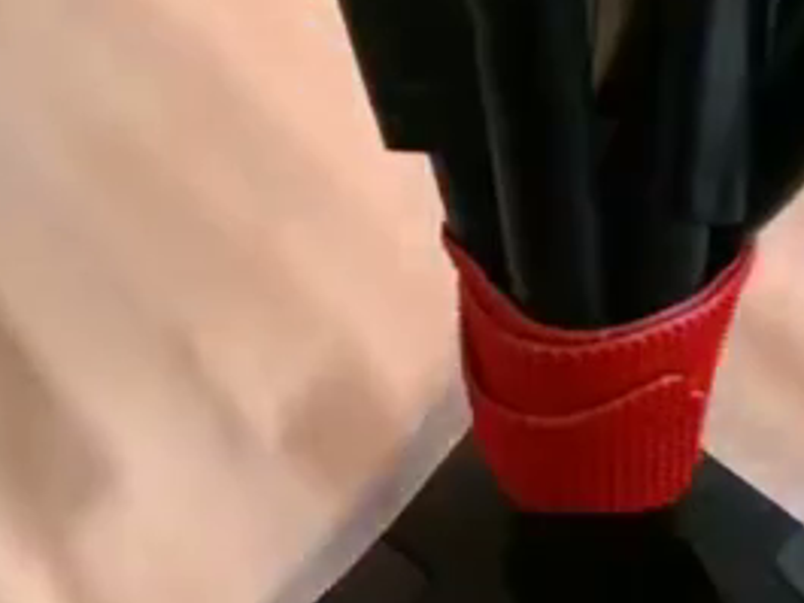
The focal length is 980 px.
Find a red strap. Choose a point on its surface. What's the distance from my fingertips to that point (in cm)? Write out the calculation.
Where the fingertips would meet: at (563, 446), depth ≈ 10.9 cm
Red strap: at (587, 392), depth ≈ 7.2 cm
Forward = object depth − fingertip depth = 7.2 − 10.9 = -3.7 cm
Right of the fingertips ≈ -0.2 cm
Down from the fingertips ≈ -1.0 cm
Distance = √(forward² + right² + down²) = √((-3.7)² + (-0.2)² + (-1.0)²) = 3.8 cm
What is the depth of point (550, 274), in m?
0.07
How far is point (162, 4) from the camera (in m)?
0.43
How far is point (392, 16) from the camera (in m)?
0.07
